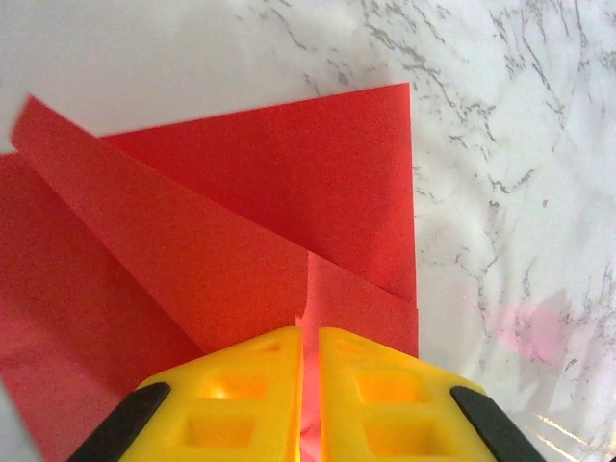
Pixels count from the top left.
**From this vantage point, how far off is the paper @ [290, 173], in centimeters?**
Around 8.1 cm.

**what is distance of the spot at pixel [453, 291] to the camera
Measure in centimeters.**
Around 13.2 cm.

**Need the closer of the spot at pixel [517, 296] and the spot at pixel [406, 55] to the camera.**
The spot at pixel [406, 55].

